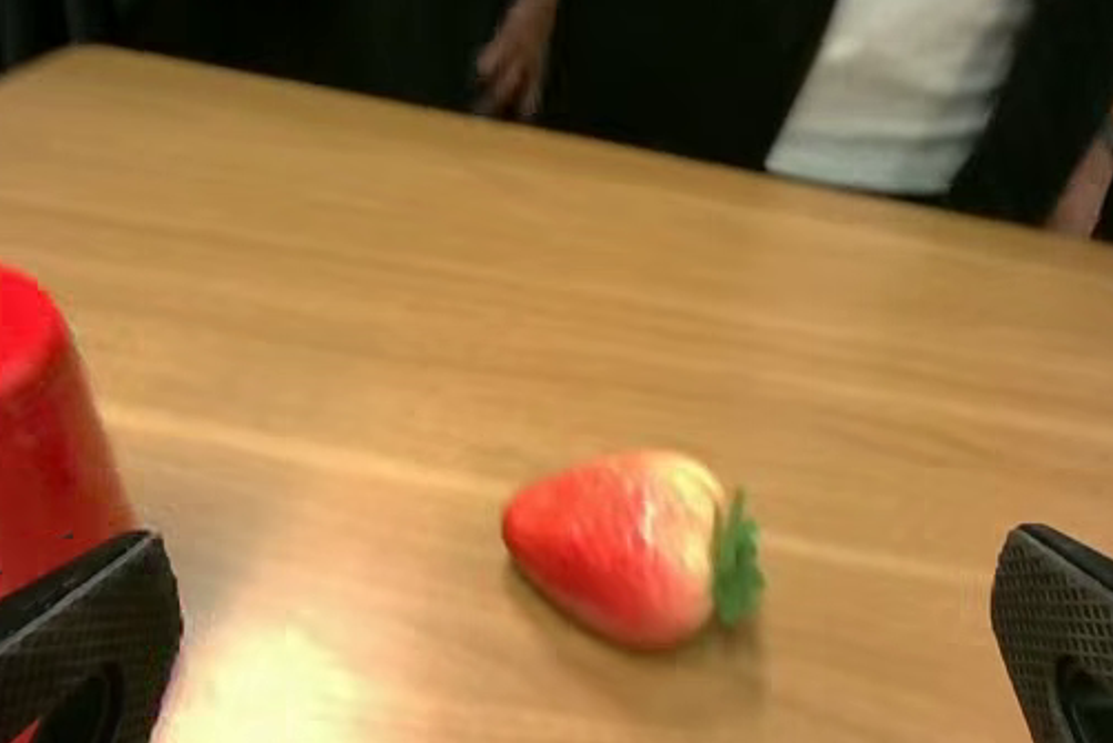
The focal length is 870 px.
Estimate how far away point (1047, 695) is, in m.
0.073
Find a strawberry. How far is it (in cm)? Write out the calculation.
Location: (630, 540)
Opposite edges: (537, 586), (744, 512)
Apparent size = √((744 - 537)² + (586 - 512)²) = 220 px
Physical size ≈ 6.8 cm
Depth = focal length × physical size / apparent size = 870 × 6.8 / 220 = 26.9 cm
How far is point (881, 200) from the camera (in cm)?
62.2
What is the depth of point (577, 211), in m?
0.521
